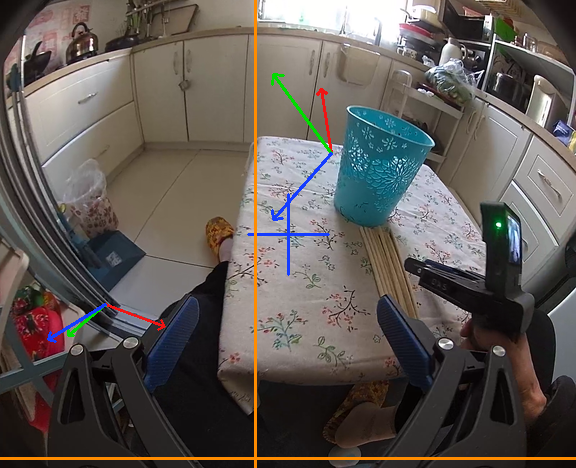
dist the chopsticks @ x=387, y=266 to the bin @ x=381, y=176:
121 millimetres
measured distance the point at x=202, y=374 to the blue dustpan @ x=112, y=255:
800 millimetres
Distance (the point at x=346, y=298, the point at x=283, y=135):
1154 millimetres
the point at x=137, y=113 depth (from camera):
1035 millimetres
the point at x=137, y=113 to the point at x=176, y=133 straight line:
333 millimetres
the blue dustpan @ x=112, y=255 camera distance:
687 millimetres
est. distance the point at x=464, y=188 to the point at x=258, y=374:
1124 millimetres
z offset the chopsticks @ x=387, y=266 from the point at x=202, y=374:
100 millimetres
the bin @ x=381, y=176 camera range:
263 millimetres
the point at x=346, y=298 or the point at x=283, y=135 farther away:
The point at x=283, y=135
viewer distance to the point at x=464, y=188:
792 millimetres
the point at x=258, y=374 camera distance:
177 millimetres
